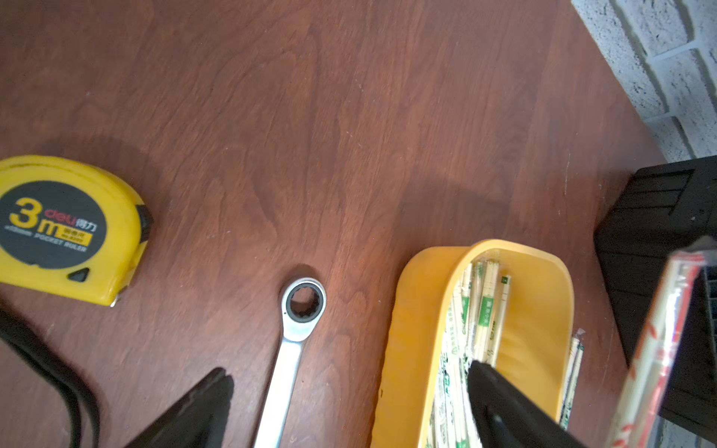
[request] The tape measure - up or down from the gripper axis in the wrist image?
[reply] up
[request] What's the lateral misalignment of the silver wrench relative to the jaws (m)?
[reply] left: 0.036
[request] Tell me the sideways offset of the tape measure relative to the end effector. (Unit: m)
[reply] left: 0.119
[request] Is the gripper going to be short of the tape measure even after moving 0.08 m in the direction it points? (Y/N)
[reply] N
